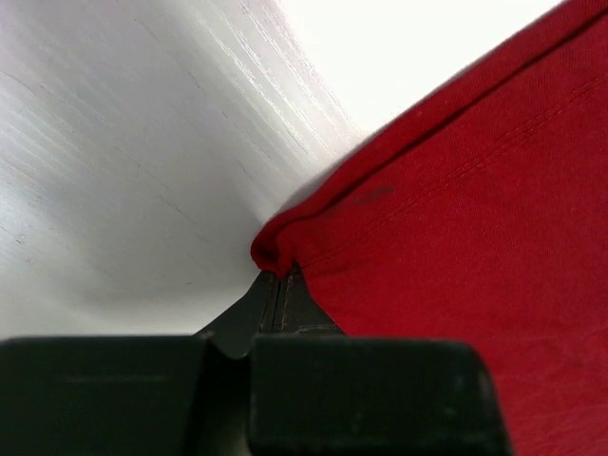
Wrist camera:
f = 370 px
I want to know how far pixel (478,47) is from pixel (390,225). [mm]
62 millimetres.

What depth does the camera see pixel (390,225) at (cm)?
13.7 centimetres.

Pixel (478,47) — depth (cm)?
10.4 centimetres.

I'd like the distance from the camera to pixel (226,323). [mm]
87 millimetres.

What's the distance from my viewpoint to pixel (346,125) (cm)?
11.4 centimetres.

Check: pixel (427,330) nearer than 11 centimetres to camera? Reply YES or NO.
NO.

